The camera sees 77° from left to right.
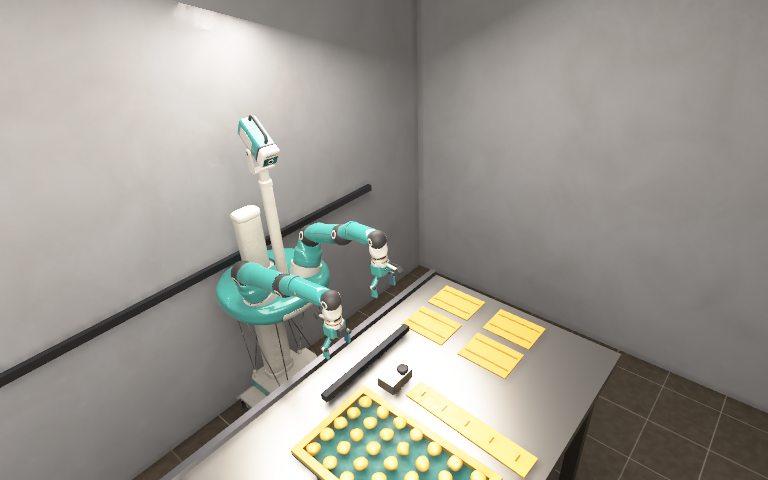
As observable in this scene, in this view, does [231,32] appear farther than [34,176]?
Yes

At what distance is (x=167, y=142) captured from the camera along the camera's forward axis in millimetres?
2106

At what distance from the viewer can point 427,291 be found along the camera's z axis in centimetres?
237.8

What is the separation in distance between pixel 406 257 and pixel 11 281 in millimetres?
2602

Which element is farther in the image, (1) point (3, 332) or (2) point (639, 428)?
(2) point (639, 428)

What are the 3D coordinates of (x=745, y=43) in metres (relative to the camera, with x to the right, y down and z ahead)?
(1.550, -0.843, 2.071)

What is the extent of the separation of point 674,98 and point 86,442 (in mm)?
3234

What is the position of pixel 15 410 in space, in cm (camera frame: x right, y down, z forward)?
(-150.5, 69.6, 197.2)

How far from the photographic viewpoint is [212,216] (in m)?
2.394

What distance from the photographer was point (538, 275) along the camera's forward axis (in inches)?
130.22

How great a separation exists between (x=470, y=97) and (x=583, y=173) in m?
0.844

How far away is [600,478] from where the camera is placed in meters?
2.403

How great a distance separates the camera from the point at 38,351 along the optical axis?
1.969 meters

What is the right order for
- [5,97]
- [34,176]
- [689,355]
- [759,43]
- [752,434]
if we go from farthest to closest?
[689,355]
[752,434]
[759,43]
[34,176]
[5,97]

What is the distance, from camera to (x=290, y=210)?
277.5 centimetres

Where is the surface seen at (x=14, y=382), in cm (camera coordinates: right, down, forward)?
(-148.2, 57.1, 193.6)

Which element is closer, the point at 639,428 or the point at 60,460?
the point at 60,460

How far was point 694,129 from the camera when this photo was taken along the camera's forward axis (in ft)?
7.649

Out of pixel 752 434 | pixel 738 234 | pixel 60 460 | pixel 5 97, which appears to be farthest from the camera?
pixel 752 434

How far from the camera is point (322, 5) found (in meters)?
2.501

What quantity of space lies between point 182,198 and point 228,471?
122.8 centimetres

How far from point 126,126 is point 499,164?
214.7 centimetres

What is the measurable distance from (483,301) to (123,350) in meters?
1.701
